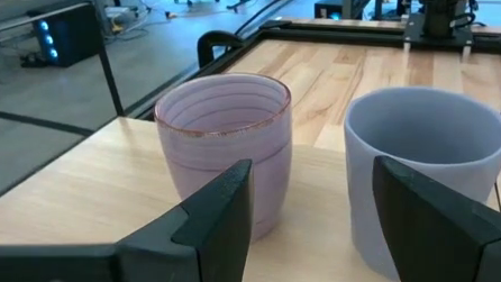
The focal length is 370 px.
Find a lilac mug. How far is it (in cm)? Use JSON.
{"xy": [222, 116], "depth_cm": 27.1}
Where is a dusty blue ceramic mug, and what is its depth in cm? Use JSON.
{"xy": [422, 125], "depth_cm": 24.7}
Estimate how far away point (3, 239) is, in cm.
28.2
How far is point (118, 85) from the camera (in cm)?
278.0
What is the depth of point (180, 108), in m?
0.25
